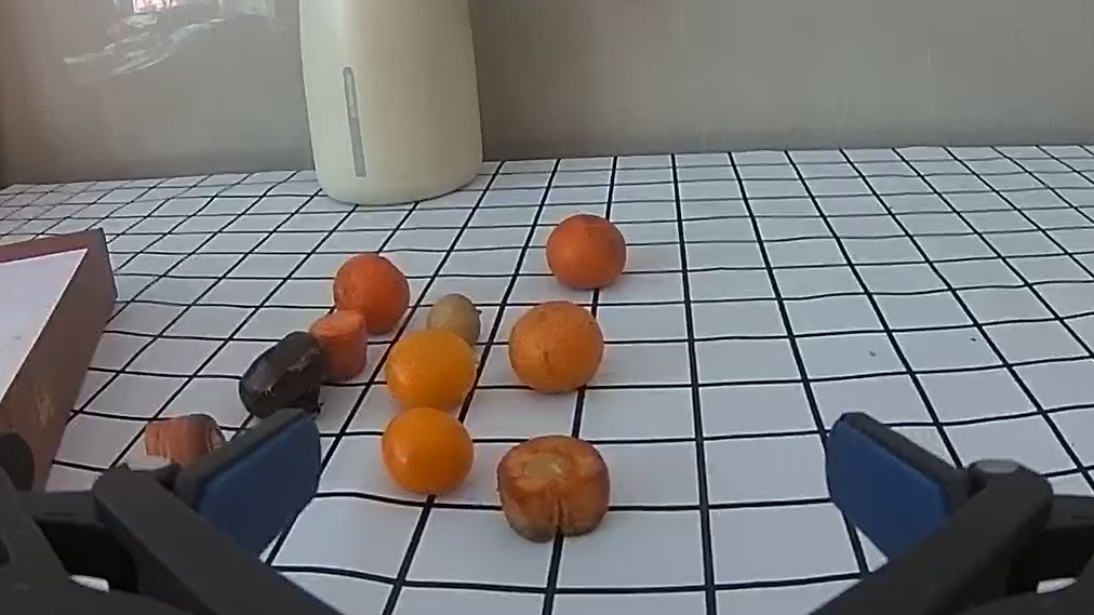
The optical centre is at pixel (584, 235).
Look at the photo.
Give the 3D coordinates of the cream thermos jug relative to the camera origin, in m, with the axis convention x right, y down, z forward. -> (-0.131, -0.106, 0.547)
